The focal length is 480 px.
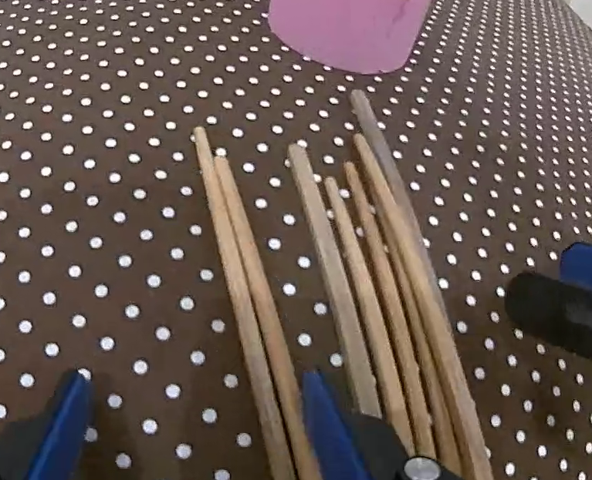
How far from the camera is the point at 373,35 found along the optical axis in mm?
213

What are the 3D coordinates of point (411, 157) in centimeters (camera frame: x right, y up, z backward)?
(5.1, 3.6, -20.1)

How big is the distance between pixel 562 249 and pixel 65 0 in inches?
11.40

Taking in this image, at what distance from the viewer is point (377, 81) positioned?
232mm

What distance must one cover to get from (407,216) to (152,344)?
0.347 ft

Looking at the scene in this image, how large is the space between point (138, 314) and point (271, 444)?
5.5cm

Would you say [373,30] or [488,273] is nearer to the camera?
[488,273]

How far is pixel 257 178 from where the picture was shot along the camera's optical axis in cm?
17.4

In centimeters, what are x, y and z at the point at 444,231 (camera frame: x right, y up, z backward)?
(6.0, 0.4, -18.2)

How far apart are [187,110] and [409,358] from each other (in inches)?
5.10

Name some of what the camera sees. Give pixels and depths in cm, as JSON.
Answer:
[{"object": "dotted brown tablecloth", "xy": [74, 129], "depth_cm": 16.7}]

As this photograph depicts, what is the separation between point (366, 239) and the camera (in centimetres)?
17.1

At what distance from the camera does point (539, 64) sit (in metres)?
0.303

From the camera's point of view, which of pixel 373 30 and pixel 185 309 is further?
pixel 373 30

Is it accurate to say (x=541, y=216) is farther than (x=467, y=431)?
Yes

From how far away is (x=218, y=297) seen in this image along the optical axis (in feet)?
0.469

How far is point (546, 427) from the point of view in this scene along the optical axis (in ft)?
0.475

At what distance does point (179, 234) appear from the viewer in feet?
0.501
